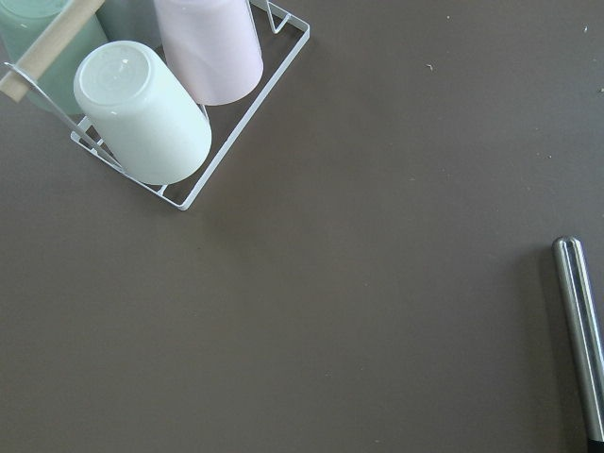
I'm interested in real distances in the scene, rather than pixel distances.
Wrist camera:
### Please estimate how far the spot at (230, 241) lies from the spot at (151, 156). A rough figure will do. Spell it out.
Five inches

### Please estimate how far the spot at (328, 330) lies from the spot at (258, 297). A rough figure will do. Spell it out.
Three inches

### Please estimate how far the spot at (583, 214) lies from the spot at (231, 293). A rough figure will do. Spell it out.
Thirteen inches

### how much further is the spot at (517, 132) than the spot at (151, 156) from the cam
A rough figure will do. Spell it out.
Five inches

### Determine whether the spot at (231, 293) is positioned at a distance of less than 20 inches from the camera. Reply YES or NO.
YES

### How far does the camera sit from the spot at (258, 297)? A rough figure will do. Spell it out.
Sixteen inches

